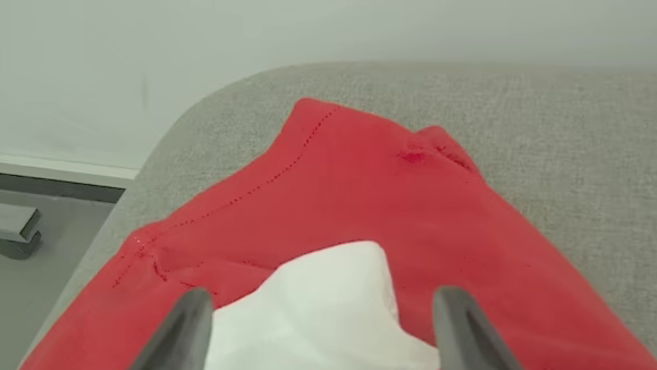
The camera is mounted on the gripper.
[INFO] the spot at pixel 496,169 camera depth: 240 mm
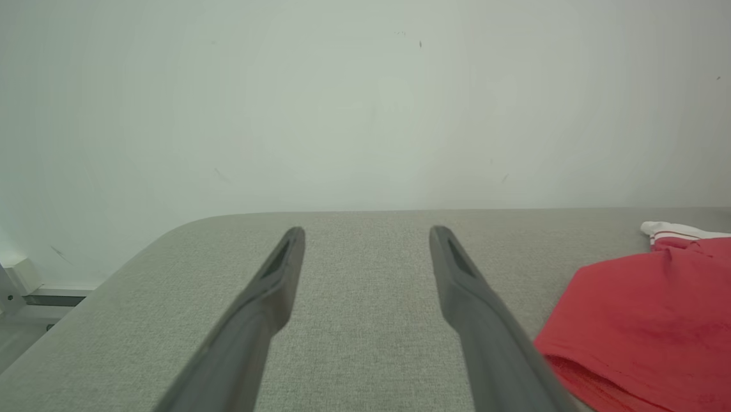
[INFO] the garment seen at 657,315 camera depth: 229 mm
